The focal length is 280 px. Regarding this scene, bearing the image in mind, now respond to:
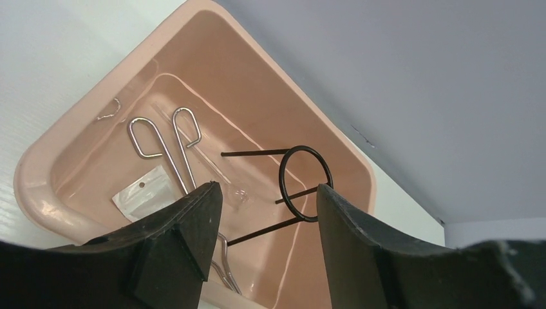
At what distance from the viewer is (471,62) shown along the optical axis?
452 millimetres

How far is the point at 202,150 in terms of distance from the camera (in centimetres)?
36.0

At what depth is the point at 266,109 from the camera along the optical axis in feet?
1.059

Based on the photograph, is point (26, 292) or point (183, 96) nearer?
point (26, 292)

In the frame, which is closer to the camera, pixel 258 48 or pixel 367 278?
pixel 367 278

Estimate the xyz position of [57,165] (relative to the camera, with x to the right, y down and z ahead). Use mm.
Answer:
(-117, 4, 148)

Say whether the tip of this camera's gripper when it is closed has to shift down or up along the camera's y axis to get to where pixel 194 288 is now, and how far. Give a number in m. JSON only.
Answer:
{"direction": "down", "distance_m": 0.034}

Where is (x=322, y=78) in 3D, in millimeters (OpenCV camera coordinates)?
(91, -155, 547)

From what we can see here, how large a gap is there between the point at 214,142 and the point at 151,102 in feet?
0.299

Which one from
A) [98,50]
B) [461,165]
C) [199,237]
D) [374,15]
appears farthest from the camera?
[461,165]

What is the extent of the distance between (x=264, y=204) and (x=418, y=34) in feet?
1.164

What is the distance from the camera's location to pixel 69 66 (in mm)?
282

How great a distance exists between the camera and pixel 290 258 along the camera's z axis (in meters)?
0.361

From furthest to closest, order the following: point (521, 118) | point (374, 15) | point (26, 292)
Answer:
1. point (521, 118)
2. point (374, 15)
3. point (26, 292)

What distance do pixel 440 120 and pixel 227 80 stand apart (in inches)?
18.46

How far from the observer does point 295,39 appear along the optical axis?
1.606 feet

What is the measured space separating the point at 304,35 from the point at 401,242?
1.540 ft

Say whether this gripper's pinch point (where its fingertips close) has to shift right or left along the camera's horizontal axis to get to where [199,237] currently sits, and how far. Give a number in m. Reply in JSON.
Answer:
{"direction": "left", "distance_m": 0.026}

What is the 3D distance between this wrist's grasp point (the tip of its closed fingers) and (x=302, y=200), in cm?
27.0

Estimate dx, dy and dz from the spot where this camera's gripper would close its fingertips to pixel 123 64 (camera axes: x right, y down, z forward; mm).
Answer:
(-92, -76, 27)

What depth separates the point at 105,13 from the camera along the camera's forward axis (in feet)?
1.050

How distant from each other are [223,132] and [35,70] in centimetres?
19.8

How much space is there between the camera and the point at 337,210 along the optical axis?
0.100 m

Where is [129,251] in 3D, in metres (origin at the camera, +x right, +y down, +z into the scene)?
(-0.033, 0.021, 0.061)

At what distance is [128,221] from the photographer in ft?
0.931

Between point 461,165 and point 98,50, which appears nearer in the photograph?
point 98,50

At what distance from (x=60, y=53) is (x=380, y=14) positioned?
41.8 centimetres
